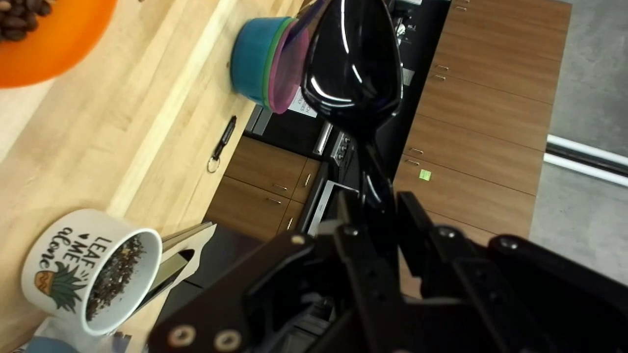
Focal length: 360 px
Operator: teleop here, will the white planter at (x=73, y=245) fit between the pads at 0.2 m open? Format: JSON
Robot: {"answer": true}
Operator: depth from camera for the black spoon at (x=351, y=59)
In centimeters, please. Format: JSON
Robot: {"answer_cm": 16.6}
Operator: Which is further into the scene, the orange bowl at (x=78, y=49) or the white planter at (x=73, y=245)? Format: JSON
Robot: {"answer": "white planter"}
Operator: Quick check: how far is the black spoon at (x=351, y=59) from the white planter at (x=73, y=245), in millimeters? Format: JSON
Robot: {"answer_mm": 218}
